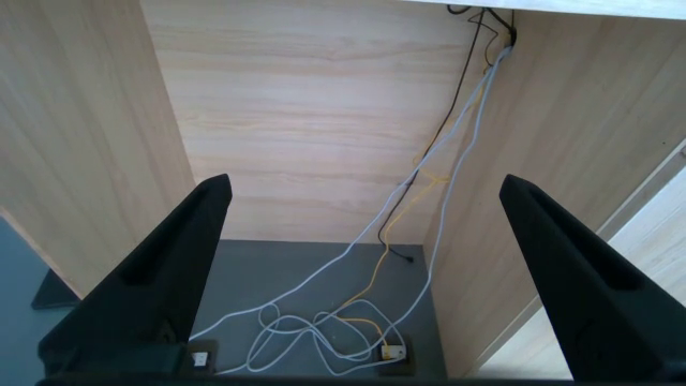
If you measured from the camera, how much farther would the spot at 308,199 be than the spot at 234,61? Use a full sentence.
Answer:
Measured from the camera, the spot at 308,199 sits behind the spot at 234,61 by 30.9 centimeters.
Which is closer to the camera if you compare the spot at 493,272 and the spot at 278,168? Use a full sentence.
Answer:
Comparing the spot at 493,272 and the spot at 278,168, the smaller distance from the camera belongs to the spot at 493,272.
Please report the distance between the lens and the spot at 316,258. Use a full sentence.
Answer:
The distance between the lens and the spot at 316,258 is 120.3 centimeters.
